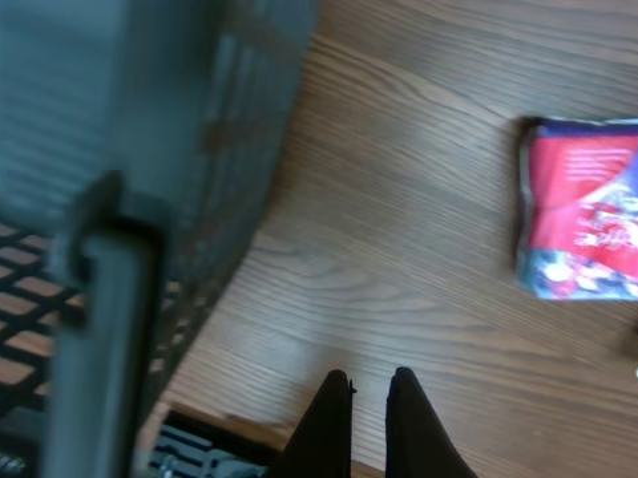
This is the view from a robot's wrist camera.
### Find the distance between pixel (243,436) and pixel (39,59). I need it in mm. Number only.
352

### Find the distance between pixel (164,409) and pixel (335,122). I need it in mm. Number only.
321

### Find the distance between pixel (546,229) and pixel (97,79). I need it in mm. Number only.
336

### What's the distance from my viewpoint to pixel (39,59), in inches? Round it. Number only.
13

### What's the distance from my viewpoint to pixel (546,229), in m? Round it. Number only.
0.28

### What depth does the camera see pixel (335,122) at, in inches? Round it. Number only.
13

